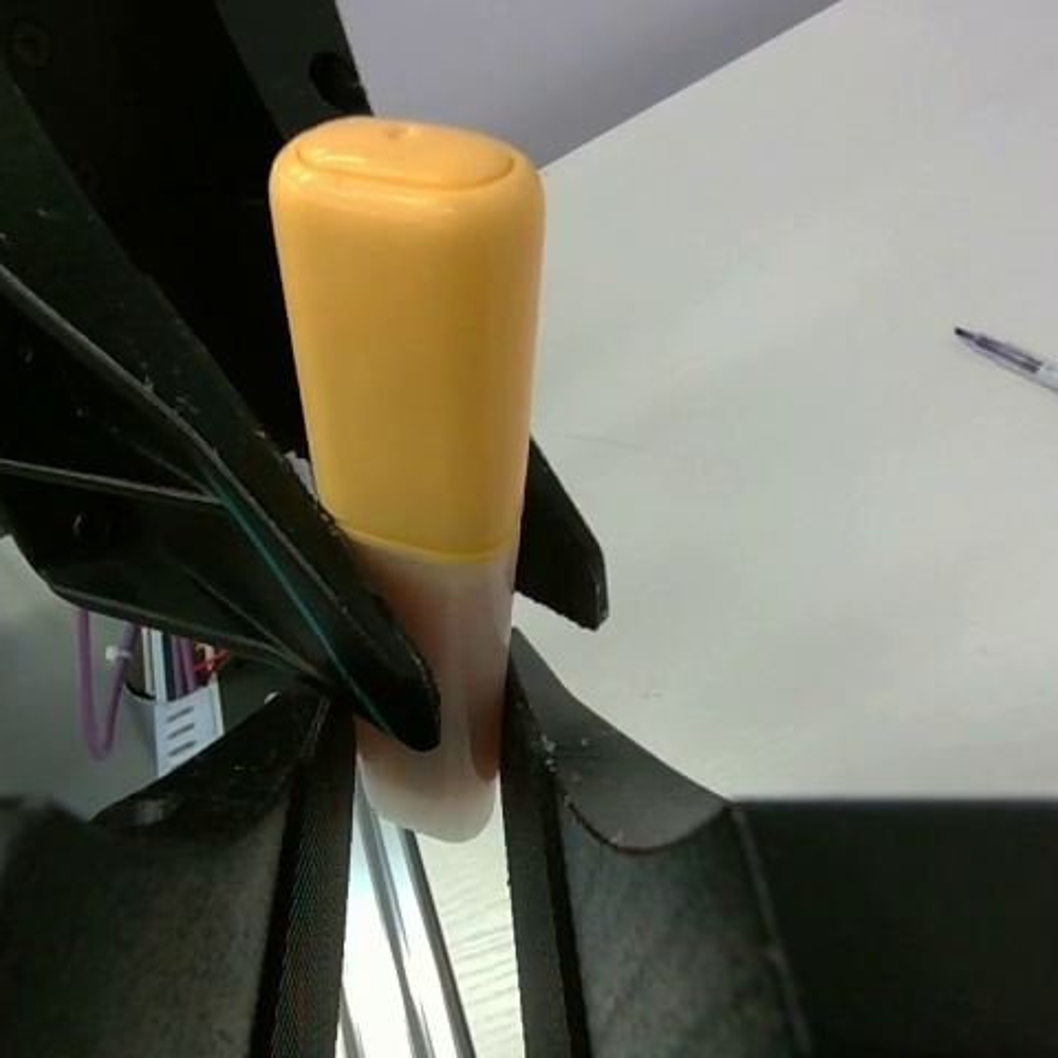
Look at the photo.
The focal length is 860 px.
How wide must the gripper open to fit around the yellow cap? Use inches.
Answer:
0.8
